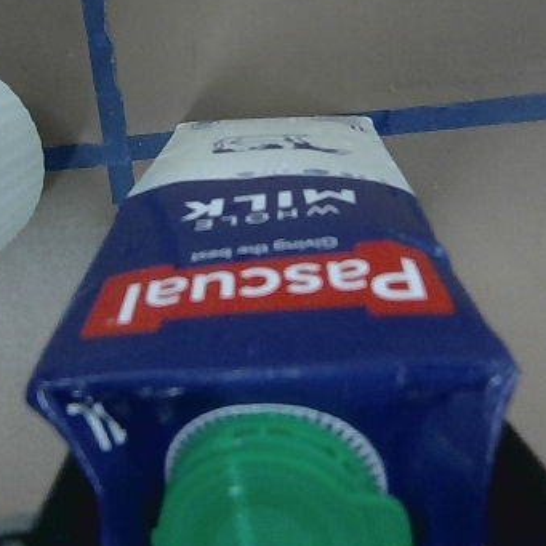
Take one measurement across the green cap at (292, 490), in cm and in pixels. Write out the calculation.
True size ≈ 2.9 cm
Opposite edges: (167, 490), (380, 490)
Apparent size = 380 - 167 = 213 px
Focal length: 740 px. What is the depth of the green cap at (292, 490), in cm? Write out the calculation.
Depth = focal length × true size / apparent size = 740 × 2.9 / 213 = 10.1 cm
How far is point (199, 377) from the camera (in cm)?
10.4
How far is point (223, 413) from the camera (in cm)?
10.5
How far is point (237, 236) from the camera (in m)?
0.145
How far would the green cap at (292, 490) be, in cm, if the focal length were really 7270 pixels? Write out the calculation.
Depth = focal length × true size / apparent size = 7270 × 2.9 / 213 = 99.0 cm
